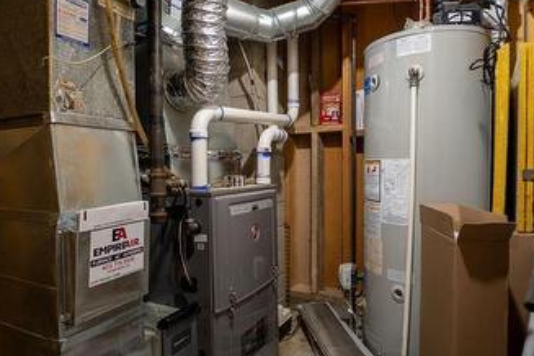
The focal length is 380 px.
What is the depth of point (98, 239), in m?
0.997
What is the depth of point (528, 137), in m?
1.213
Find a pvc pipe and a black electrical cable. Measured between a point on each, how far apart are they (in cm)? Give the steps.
Pvc pipe: at (410, 206), depth ≈ 144.4 cm
Black electrical cable: at (493, 43), depth ≈ 147.1 cm
Offset in the image plane ≈ 71.9 cm
Depth offset = 147.1 - 144.4 = 2.7 cm
Distance = √(offset in the image plane² + depth offset²) = √(71.9² + 2.7²) = 72.0 cm
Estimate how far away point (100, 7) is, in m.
1.105
